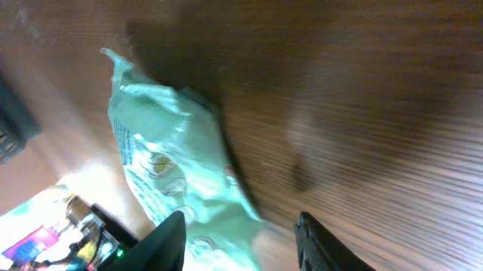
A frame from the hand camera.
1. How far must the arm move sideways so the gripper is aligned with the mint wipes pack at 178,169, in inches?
left: 1.2 in
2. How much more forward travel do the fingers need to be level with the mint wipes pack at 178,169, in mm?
29 mm
